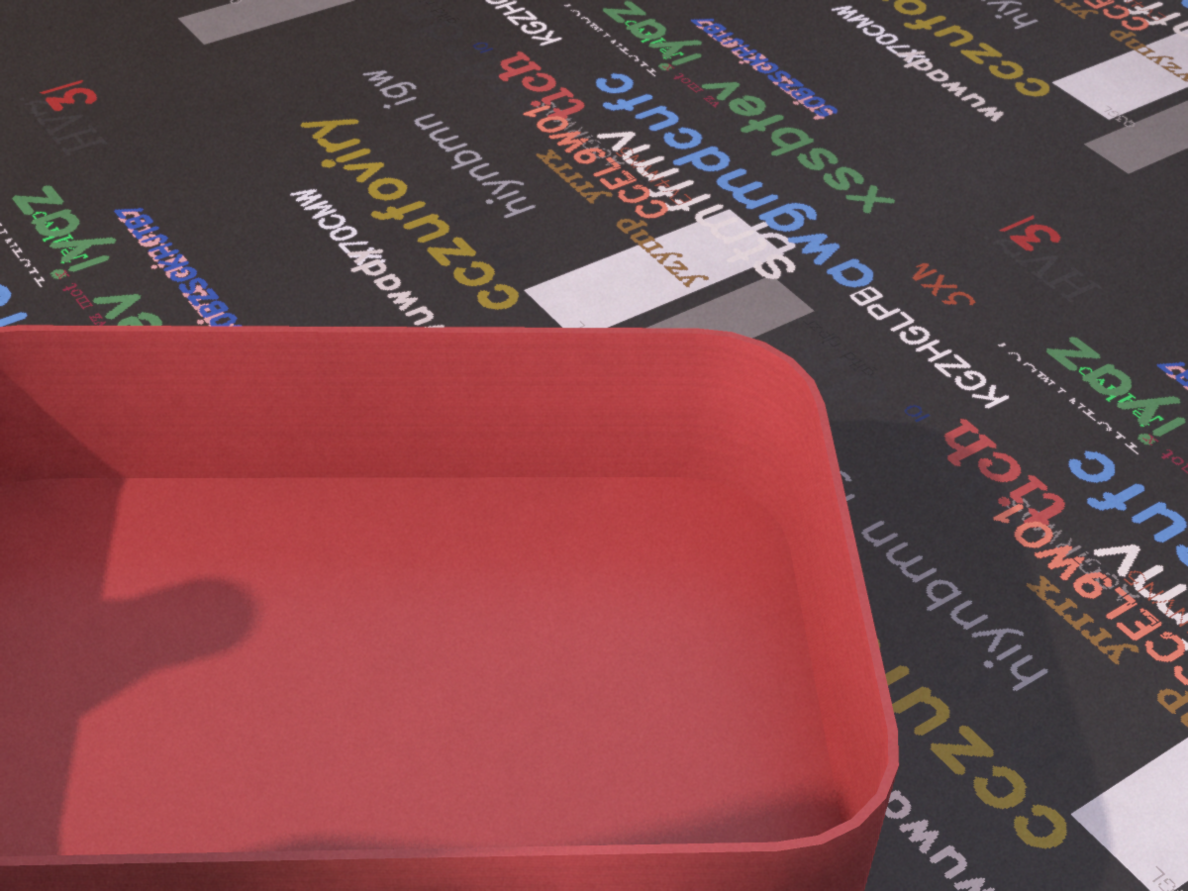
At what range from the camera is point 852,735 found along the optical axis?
21.07 inches

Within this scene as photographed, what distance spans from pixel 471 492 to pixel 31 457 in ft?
0.49

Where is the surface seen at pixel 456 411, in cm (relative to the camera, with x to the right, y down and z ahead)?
(-4.7, -1.2, 62.7)

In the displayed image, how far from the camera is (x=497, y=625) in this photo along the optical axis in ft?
1.97

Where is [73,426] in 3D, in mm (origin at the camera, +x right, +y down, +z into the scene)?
(-175, -7, 621)

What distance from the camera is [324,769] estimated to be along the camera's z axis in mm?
554

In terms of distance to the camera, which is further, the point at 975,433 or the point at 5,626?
the point at 975,433

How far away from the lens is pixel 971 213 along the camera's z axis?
0.79 meters

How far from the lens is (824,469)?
1.887ft

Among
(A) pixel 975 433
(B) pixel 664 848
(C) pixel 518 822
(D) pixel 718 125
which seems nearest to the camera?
(B) pixel 664 848

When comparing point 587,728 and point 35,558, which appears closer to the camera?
point 587,728

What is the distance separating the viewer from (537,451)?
64.2 cm

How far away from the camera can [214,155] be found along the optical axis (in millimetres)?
787

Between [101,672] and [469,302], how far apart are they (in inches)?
8.72

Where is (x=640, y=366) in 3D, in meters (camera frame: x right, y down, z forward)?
(0.015, -0.026, 0.618)

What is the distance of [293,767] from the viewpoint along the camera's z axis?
0.55 metres

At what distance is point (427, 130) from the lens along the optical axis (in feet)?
2.66

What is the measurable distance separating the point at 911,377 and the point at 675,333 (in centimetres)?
13.6

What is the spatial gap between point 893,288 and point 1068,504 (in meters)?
0.13

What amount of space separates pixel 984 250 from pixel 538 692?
0.30 meters

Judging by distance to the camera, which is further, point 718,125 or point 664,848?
point 718,125

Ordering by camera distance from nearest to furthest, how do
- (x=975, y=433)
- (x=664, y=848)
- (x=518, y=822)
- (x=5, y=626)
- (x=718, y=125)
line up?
(x=664, y=848) → (x=518, y=822) → (x=5, y=626) → (x=975, y=433) → (x=718, y=125)

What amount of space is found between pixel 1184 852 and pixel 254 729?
0.28 m
